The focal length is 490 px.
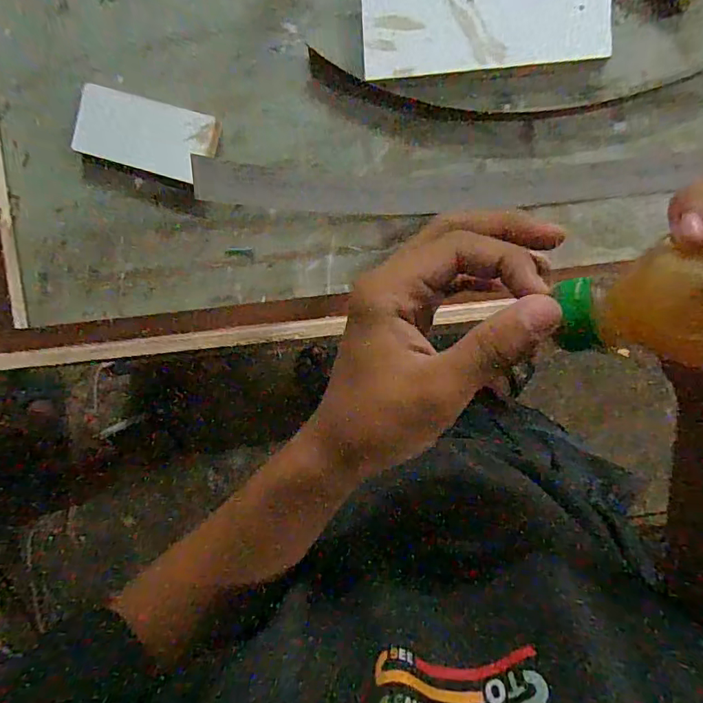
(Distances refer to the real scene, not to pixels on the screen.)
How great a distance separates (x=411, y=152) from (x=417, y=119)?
3.3cm

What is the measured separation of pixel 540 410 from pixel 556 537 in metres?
0.066

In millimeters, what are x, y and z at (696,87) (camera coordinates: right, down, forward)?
(332, -254, 470)

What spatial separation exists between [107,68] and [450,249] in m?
0.500

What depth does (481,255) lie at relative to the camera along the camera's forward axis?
8.30 inches

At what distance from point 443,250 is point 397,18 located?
38.6cm

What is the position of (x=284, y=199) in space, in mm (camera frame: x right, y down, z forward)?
(-70, -158, 507)

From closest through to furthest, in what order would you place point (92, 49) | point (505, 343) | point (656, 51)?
point (505, 343) → point (656, 51) → point (92, 49)

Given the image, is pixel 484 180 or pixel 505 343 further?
pixel 484 180

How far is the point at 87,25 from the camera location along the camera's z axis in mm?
522

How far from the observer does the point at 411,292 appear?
21.4 cm

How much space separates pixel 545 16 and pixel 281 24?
0.260m

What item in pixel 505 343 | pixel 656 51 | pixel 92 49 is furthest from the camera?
pixel 92 49

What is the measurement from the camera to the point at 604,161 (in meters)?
0.477

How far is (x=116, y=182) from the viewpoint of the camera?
20.89 inches

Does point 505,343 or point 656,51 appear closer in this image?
point 505,343

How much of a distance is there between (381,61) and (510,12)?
12.7 cm

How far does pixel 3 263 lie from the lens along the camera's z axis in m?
0.533

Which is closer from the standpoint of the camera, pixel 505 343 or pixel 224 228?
pixel 505 343

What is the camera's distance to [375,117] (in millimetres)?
489

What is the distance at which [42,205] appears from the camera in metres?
0.542

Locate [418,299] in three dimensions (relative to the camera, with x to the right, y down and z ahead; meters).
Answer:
(0.030, -0.023, 0.216)

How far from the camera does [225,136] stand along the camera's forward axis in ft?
1.665
